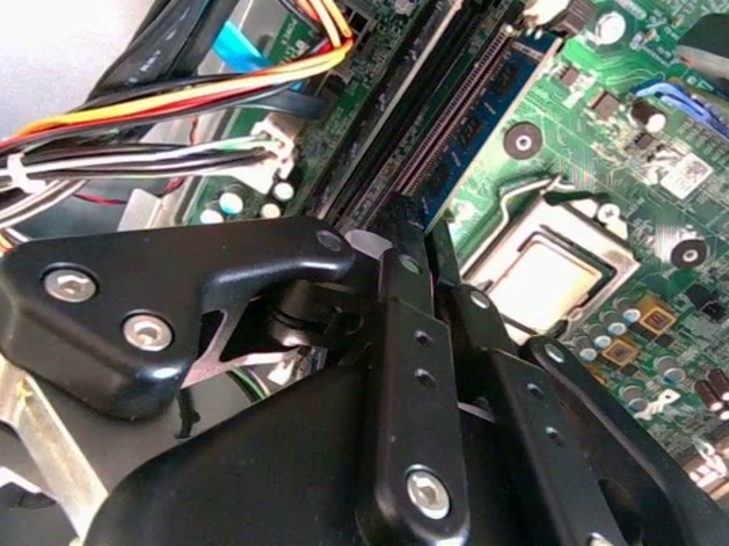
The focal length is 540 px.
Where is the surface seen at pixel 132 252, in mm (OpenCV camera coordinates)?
(-37, -3, 85)

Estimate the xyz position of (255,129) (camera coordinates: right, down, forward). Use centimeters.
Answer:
(-3.0, -3.9, 14.7)

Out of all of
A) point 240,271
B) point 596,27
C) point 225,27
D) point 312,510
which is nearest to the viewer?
point 312,510

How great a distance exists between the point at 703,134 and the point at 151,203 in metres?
0.186

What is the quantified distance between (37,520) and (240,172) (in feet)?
0.619

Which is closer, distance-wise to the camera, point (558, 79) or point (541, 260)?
point (558, 79)

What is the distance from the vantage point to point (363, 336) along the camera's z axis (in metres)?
0.104

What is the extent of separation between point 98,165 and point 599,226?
0.494 ft

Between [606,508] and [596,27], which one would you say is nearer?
[606,508]

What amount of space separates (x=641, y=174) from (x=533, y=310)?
0.194 feet

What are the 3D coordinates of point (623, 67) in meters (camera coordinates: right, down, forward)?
(0.076, -0.060, 0.154)

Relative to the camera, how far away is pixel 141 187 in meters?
0.192

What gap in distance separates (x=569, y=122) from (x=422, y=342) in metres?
0.103

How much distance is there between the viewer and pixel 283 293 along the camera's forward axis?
0.109 meters

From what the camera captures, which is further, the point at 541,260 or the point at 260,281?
the point at 541,260

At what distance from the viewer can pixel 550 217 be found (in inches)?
6.92

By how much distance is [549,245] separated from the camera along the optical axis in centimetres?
18.1

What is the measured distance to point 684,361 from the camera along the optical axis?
8.31 inches

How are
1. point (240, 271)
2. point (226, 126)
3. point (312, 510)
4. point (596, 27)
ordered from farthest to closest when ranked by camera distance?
point (226, 126), point (596, 27), point (240, 271), point (312, 510)

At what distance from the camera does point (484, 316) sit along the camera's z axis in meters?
0.124

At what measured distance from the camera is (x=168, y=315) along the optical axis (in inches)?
3.06

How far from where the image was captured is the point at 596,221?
178 millimetres

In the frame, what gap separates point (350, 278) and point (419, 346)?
1.10 inches
